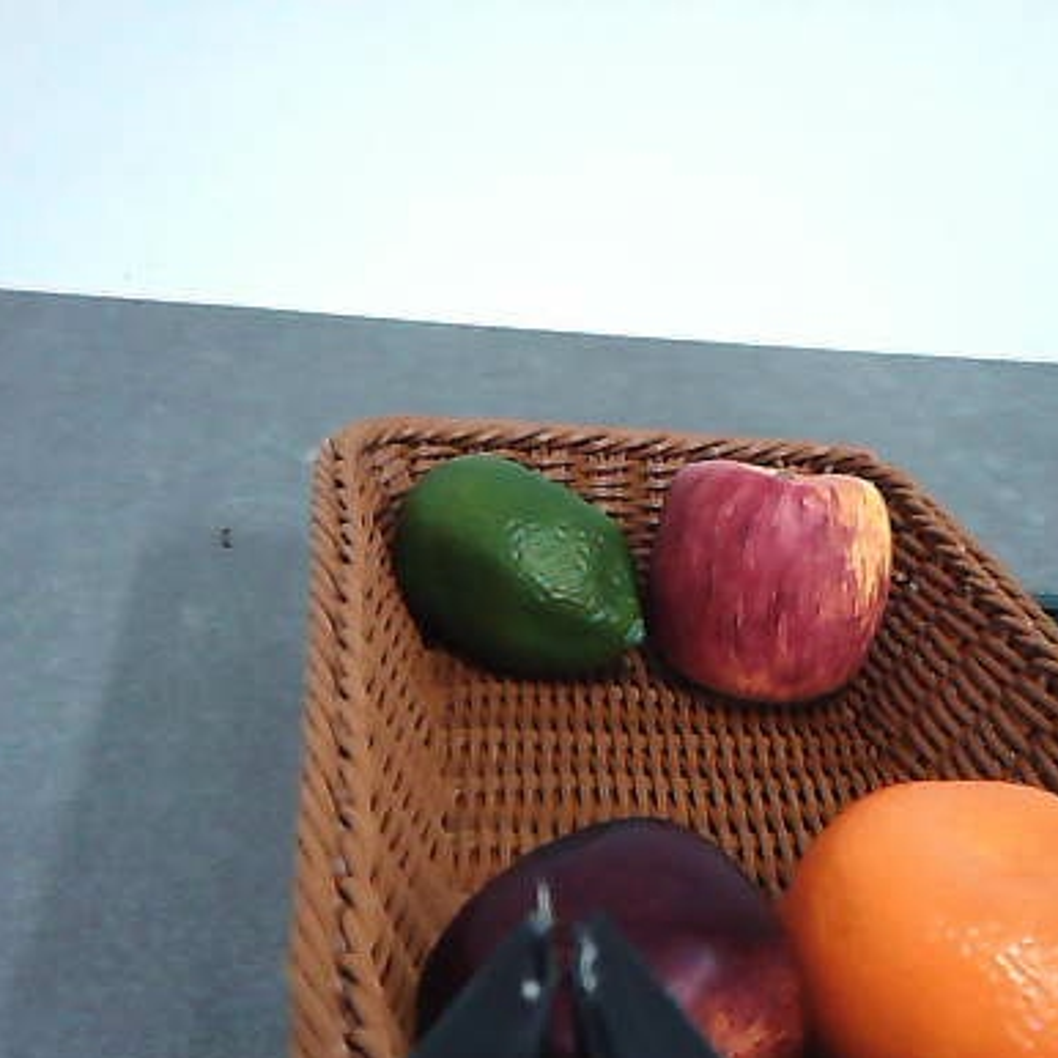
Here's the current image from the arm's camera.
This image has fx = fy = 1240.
<question>What's the depth to the wicker basket? Roughly is fine. Tell me briefly.</question>
<answer>I'd estimate 13 inches.</answer>
<question>For a two-finger grasp, how wide is the red apple @ (x=768, y=560)? Roughly is fine. Tell me briefly.</question>
<answer>Probably around 3 inches.</answer>
<question>please estimate depth for the red apple @ (x=768, y=560)
Roughly is fine. Tell me briefly.</question>
<answer>The red apple @ (x=768, y=560) sits about 13 inches away.</answer>
<question>For the log: distance between the wicker basket @ (x=439, y=766) and the red apple @ (x=768, y=560)? Roughly is fine. Tell me briefly.</question>
<answer>Best guess: 4 inches.</answer>
